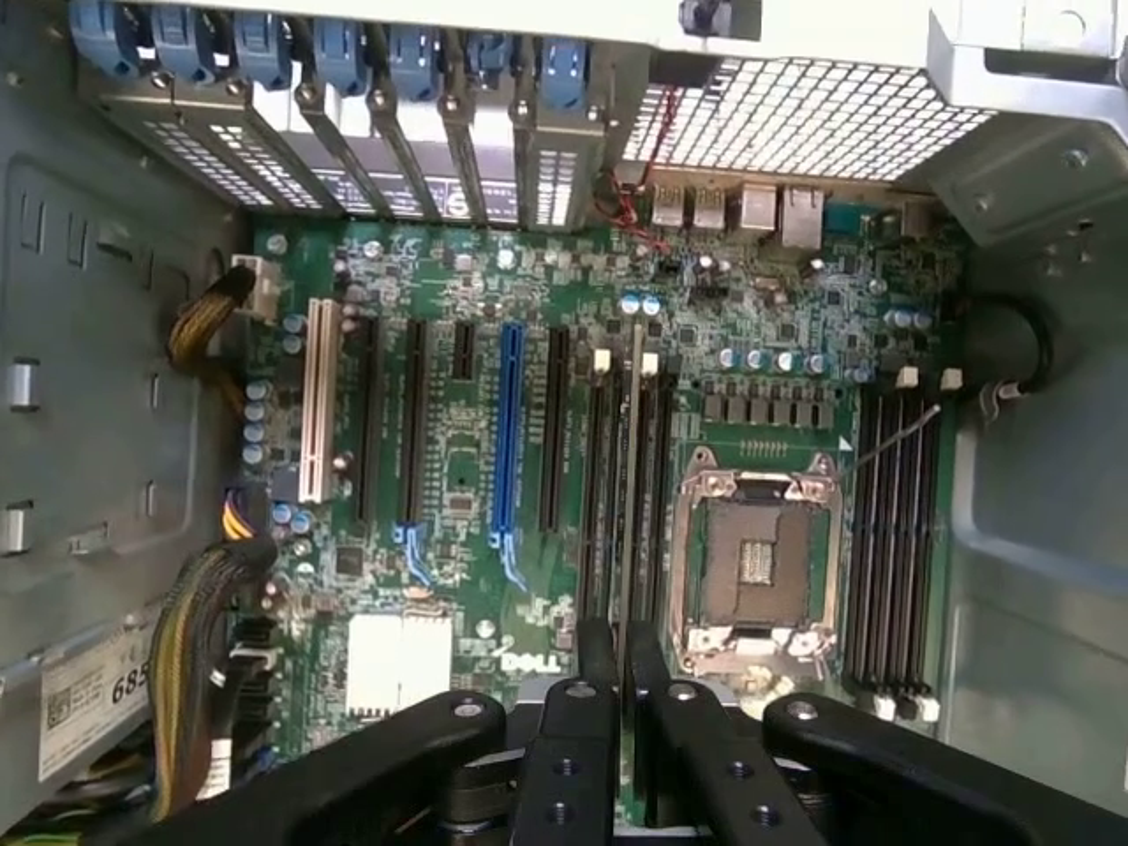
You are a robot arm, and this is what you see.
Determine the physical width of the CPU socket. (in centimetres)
7.7

